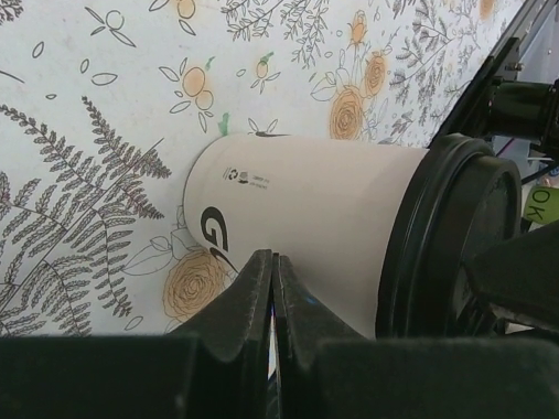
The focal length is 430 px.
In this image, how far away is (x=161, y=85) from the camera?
6.86 inches

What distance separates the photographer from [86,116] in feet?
0.51

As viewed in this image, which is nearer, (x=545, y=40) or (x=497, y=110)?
(x=497, y=110)

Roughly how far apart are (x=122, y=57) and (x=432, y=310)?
0.450 feet

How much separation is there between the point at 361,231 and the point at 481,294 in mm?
39

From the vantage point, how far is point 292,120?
243 millimetres

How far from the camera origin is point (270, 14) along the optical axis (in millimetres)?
210

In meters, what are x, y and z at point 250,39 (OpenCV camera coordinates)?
(-0.014, -0.080, 0.204)

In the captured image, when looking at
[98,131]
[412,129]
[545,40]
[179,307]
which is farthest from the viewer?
[545,40]

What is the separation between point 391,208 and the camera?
0.13m

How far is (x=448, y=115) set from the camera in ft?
1.41

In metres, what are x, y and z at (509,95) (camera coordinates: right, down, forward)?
(0.251, -0.124, 0.470)

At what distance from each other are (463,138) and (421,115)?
255 millimetres

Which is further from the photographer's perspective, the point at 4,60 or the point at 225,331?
the point at 4,60

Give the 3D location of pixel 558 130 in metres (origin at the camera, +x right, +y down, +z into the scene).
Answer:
(0.279, -0.079, 0.430)

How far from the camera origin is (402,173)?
135 millimetres

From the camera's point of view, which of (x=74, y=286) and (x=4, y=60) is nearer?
(x=4, y=60)

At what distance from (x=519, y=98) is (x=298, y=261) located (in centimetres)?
42.5

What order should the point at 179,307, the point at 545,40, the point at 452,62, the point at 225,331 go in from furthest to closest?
1. the point at 545,40
2. the point at 452,62
3. the point at 179,307
4. the point at 225,331

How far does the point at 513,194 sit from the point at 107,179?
150 mm

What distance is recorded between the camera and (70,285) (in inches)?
6.52

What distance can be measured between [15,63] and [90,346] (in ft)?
0.43

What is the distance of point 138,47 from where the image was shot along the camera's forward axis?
162mm
